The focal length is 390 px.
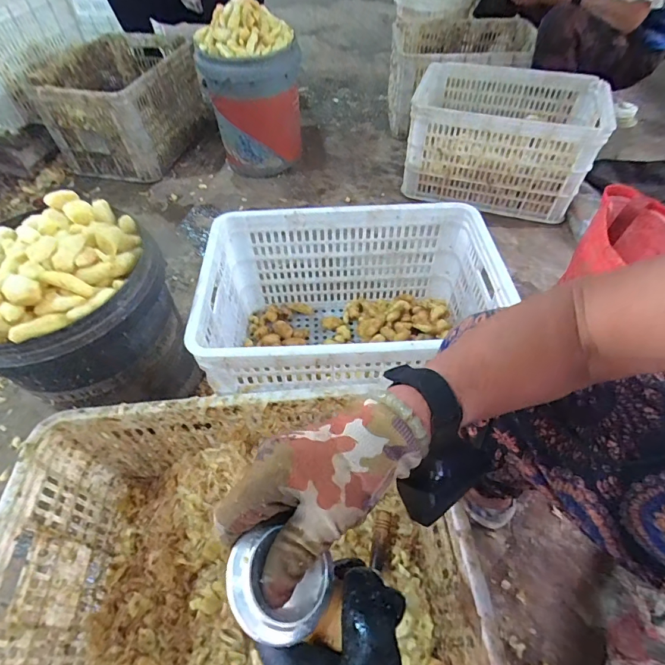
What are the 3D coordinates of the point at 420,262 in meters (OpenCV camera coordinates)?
(0.202, -0.161, 0.894)

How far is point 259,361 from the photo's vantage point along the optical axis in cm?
58.6

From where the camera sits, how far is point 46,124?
1.194 meters

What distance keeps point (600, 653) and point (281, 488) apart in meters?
0.672

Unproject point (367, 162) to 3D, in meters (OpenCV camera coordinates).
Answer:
(0.123, -0.591, 1.363)

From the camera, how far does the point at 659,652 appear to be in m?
0.517

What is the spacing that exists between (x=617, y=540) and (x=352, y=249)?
64.1cm

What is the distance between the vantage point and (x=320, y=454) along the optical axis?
0.745 feet

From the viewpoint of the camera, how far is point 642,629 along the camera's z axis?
549 mm

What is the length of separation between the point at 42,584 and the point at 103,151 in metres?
1.212

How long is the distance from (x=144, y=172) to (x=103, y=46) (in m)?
0.497

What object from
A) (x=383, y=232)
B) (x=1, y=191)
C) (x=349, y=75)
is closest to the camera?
(x=383, y=232)

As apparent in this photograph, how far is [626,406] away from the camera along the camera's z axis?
1.149ft

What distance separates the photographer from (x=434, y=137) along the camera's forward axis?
1098 millimetres

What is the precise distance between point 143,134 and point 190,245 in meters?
0.394

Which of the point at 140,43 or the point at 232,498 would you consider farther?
the point at 140,43

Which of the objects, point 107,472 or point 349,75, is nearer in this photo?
point 107,472

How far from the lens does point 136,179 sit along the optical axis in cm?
129.8

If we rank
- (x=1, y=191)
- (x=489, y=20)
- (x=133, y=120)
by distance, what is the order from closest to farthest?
(x=133, y=120)
(x=1, y=191)
(x=489, y=20)

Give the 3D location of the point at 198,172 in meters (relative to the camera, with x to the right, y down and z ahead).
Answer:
(-0.455, -0.547, 1.335)

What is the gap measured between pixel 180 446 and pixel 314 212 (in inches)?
19.29

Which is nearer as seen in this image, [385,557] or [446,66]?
[385,557]

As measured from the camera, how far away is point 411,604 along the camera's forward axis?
22.56 inches
